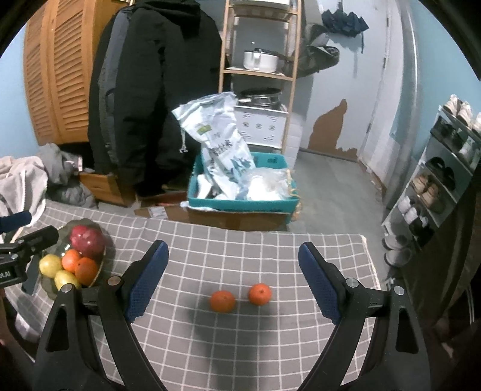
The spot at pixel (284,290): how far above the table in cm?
0.0
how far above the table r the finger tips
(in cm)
25.6
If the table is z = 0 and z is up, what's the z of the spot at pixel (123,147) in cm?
8.8
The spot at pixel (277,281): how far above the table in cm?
0.0
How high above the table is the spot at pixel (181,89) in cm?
24.8
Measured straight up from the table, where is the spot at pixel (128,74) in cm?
32.7
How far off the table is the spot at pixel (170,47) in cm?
39.9
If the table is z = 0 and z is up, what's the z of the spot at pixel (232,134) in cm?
8.6
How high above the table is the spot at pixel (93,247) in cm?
6.7
